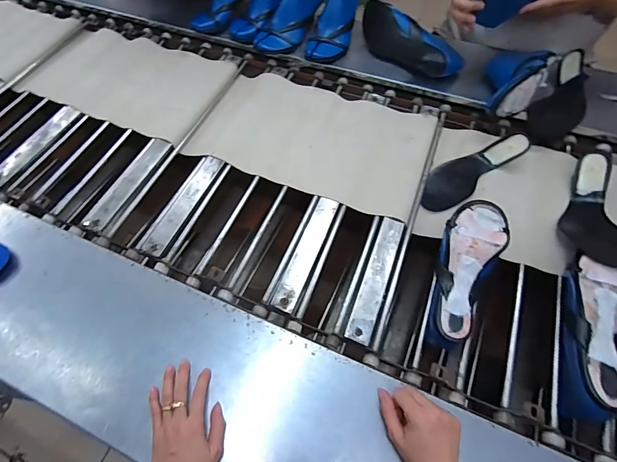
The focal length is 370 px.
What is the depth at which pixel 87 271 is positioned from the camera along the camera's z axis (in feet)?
1.969

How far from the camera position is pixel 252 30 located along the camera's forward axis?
92.1cm

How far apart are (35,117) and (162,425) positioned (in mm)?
782

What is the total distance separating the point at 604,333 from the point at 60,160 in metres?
1.041

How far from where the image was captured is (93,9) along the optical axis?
1.030 meters

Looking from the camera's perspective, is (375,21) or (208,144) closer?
(208,144)

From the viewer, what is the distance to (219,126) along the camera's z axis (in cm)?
83.0

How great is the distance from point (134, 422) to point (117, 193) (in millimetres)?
428

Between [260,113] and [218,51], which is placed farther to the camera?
[218,51]

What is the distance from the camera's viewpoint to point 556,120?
2.914 ft

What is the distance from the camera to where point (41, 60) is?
92.9cm

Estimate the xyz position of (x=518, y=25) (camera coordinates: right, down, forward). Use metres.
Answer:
(0.505, -0.506, 0.941)

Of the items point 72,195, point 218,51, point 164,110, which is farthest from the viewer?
point 218,51

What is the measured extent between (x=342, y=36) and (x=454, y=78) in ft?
0.974

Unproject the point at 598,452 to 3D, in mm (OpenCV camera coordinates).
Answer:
(397, 305, 597)

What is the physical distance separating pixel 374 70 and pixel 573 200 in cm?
55.9

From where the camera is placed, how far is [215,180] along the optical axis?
0.761 metres

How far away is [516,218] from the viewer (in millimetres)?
792

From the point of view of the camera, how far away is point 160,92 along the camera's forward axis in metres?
0.881

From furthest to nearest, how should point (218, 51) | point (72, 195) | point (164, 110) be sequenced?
point (218, 51)
point (164, 110)
point (72, 195)

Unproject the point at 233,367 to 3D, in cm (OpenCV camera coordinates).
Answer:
(-11.7, 20.5, 56.8)

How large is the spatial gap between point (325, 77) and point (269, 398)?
75.3cm
